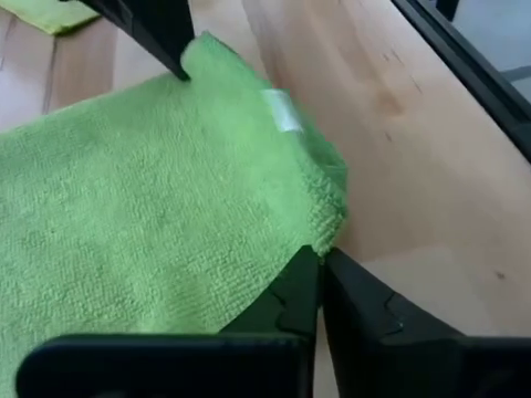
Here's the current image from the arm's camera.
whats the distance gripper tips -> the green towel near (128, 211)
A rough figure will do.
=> 9cm
